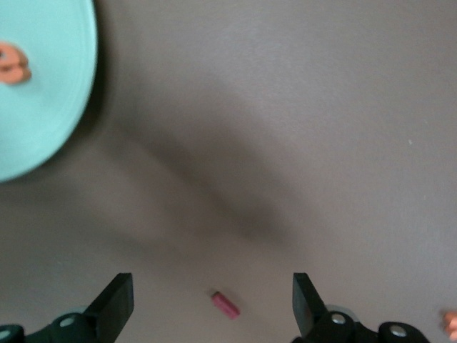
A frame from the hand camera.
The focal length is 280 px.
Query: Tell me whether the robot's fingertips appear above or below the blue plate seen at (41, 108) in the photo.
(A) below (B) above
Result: (A) below
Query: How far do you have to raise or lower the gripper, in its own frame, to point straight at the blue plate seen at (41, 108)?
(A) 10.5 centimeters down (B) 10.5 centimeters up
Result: (B) 10.5 centimeters up
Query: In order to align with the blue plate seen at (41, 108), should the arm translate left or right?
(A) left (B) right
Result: (A) left
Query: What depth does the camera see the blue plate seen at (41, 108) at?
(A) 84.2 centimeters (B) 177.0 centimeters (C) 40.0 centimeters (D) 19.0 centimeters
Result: (D) 19.0 centimeters
